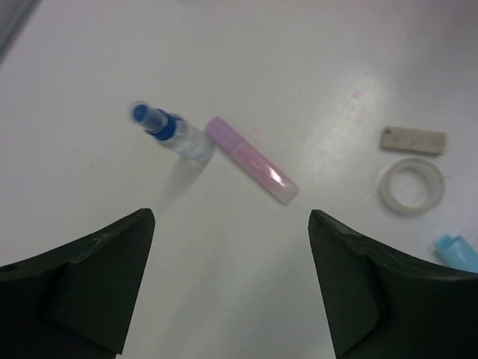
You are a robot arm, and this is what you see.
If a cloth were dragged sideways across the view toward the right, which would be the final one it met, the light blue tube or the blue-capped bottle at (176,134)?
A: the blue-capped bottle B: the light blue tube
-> B
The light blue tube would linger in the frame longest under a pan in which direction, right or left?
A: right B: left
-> A
